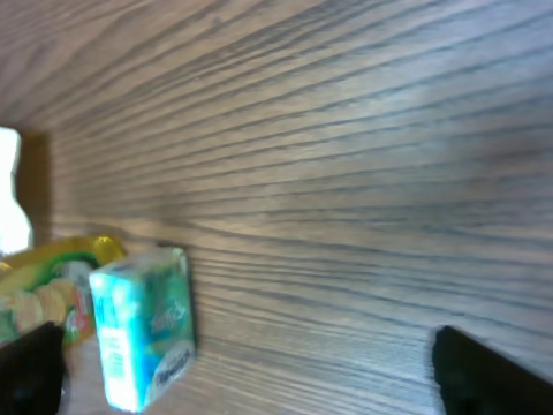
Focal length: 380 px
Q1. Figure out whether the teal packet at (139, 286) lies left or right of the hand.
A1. Left.

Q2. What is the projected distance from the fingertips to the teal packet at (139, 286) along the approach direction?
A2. Around 0.080 meters.

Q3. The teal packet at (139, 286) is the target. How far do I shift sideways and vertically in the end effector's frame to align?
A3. Left: 0.059 meters and down: 0.043 meters.

